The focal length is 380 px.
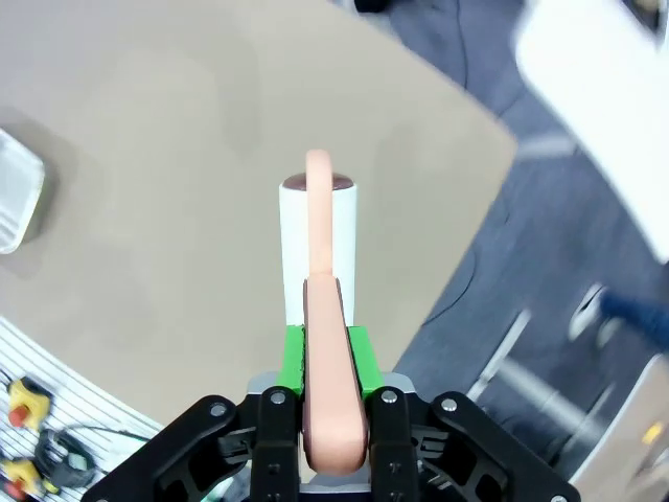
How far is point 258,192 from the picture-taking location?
17.30 inches

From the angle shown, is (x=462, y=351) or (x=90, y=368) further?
(x=462, y=351)

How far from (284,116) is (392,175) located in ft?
0.497

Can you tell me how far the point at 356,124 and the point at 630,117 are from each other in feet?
1.896

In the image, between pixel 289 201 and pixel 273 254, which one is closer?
pixel 289 201

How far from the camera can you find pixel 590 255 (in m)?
1.643

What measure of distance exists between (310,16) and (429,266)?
14.32 inches

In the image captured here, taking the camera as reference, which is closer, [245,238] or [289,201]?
[289,201]

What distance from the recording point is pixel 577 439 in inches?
71.86

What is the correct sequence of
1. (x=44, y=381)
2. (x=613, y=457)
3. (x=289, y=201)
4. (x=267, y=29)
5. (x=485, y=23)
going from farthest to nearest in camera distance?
(x=485, y=23), (x=613, y=457), (x=44, y=381), (x=267, y=29), (x=289, y=201)

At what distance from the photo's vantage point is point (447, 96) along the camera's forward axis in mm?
466

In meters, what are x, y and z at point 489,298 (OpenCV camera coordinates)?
(0.667, 0.176, 1.549)

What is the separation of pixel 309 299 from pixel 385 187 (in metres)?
0.325

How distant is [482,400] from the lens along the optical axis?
1657mm

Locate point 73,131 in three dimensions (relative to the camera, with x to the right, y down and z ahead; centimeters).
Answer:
(-33.2, -16.1, 38.2)

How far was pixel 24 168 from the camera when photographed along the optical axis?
0.361 m

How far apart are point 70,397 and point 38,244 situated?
0.346m

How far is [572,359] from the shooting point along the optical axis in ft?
5.640

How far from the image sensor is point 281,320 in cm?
46.6

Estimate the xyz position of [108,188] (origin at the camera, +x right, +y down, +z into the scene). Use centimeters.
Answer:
(-27.8, -8.5, 40.3)

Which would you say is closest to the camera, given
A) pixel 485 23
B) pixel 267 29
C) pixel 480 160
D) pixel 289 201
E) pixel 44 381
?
pixel 289 201

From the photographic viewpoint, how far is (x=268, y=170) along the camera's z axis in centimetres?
43.8

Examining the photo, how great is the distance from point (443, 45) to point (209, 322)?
140.6cm
